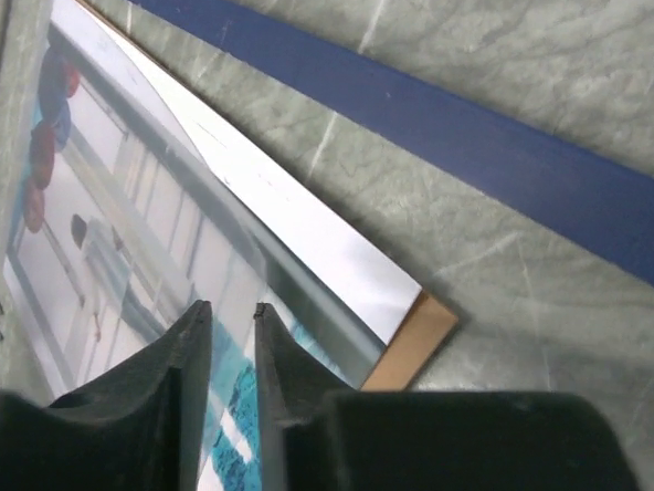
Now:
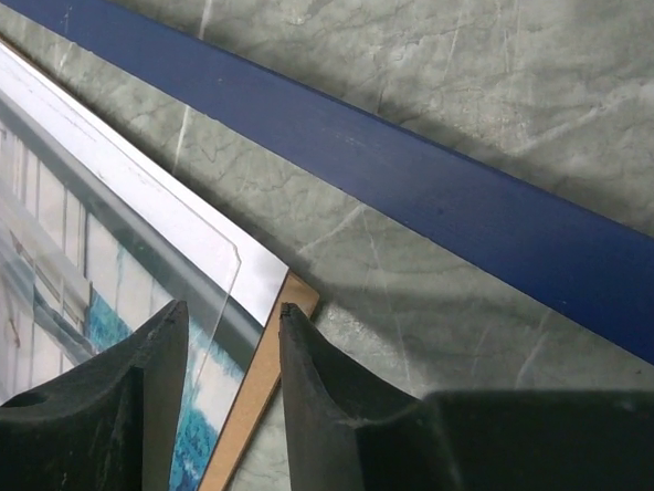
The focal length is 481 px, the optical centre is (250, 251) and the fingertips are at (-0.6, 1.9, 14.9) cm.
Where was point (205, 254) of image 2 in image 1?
[328, 266]
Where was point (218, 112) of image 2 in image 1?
[380, 125]
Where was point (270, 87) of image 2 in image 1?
[444, 106]
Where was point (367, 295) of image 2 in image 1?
[511, 324]
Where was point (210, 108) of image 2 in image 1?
[371, 122]
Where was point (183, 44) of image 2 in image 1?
[351, 60]
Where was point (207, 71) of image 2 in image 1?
[373, 86]
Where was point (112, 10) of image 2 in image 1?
[274, 26]
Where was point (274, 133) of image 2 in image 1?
[442, 149]
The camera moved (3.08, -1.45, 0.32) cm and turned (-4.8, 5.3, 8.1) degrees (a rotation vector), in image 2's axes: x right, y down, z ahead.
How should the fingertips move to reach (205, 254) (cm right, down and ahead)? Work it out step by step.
In image 1: (328, 266)
Lens distortion: small
Corrected for the turn = (328, 266) rotated by (4.8, -5.3, -8.1) degrees = (282, 218)
Disparity in x = 282 - 205 = 77 px
Pixels from centre = 282 - 250 = 32 px
Depth = (focal length * move right - pixels from centre * move ahead) / disparity = (481 * 3.08 - 32 * 0.32) / 77 = (1481.48 - 10.24) / 77 = 1471.24 / 77 = 19.1 cm
Right of the camera = (x - centre x) * depth / focal length = (205 - 250) * 19.1 / 481 = -1.8 cm
Down from the camera = (y - centre y) * depth / focal length = (254 - 251) * 19.1 / 481 = 0.1 cm
From the fingertips = (right, down, depth) - fingertips = (-1.8, 0.1, 19.1) - (-0.6, 1.9, 14.9) = (-1.2, -1.8, 4.2) cm
Between the fingers? no
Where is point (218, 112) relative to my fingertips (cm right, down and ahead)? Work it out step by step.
In image 1: (380, 125)
Lens distortion: small
Corrected for the turn = (380, 125) rotated by (4.8, -5.3, -8.1) degrees = (314, 70)
Disparity in x = 314 - 218 = 96 px
Pixels from centre = 314 - 250 = 64 px
Depth = (focal length * move right - pixels from centre * move ahead) / disparity = (481 * 3.08 - 64 * 0.32) / 96 = (1481.48 - 20.48) / 96 = 1461 / 96 = 15.2 cm
Right of the camera = (x - centre x) * depth / focal length = (218 - 250) * 15.2 / 481 = -1.0 cm
Down from the camera = (y - centre y) * depth / focal length = (112 - 251) * 15.2 / 481 = -4.4 cm
From the fingertips = (right, down, depth) - fingertips = (-1.0, -4.4, 15.2) - (-0.6, 1.9, 14.9) = (-0.4, -6.3, 0.3) cm
Between the fingers? no
